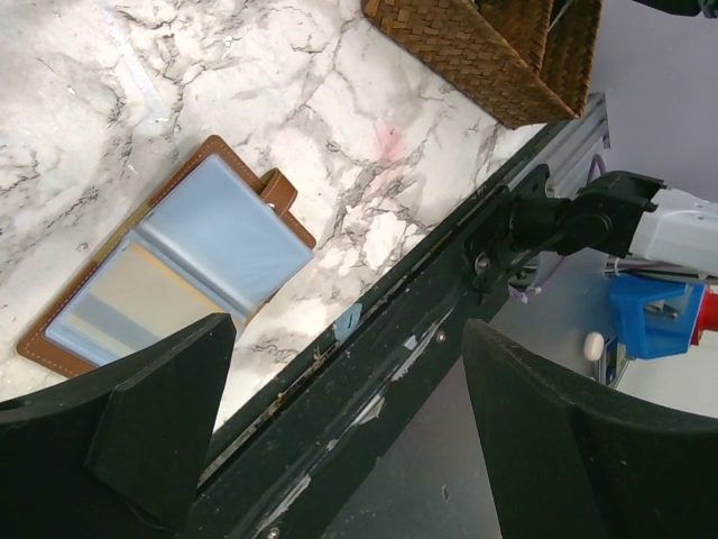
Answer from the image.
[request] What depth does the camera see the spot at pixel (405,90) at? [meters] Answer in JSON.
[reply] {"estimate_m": 0.389}
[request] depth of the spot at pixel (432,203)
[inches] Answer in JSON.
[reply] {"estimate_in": 17.1}
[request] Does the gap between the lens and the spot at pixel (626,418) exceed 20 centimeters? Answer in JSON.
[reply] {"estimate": false}
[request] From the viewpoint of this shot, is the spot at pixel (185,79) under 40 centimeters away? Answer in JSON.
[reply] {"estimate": true}
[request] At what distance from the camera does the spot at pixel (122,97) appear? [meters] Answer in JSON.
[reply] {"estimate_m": 0.240}
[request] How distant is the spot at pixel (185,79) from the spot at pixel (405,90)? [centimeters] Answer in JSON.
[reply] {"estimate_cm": 19.9}
